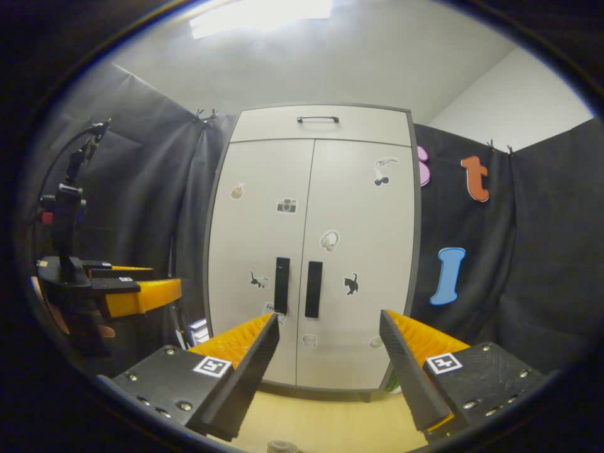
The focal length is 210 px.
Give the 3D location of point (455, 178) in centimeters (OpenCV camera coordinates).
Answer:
(69.6, -26.2, 70.2)

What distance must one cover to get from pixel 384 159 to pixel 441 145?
0.62 meters

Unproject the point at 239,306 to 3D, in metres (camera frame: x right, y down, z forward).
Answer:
(-0.164, 0.226, 0.455)

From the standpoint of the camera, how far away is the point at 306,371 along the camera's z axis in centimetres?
39.3

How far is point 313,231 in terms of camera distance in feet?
1.44

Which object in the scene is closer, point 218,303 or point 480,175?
point 218,303

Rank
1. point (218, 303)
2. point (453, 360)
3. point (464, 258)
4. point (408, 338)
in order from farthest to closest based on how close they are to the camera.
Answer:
point (464, 258) > point (218, 303) > point (408, 338) > point (453, 360)

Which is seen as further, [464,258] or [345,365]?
[464,258]

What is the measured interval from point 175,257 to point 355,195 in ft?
3.21

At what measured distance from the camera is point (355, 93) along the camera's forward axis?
5.356 ft

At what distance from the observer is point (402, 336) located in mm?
93

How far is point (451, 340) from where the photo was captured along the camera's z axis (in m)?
0.07

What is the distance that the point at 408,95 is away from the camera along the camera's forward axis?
4.970ft

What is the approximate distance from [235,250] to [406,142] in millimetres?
537

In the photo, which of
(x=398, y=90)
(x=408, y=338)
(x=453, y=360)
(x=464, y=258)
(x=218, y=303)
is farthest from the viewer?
(x=398, y=90)

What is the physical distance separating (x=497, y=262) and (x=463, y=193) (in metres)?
0.44

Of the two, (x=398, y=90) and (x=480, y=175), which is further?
(x=398, y=90)

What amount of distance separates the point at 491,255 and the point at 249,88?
7.923 ft

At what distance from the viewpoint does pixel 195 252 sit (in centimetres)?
92.9

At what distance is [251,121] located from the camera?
538mm

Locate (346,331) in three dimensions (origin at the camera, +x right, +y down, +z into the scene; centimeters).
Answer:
(9.6, 27.3, 39.3)

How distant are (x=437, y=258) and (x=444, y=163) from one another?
505 mm

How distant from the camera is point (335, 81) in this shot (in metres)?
1.47
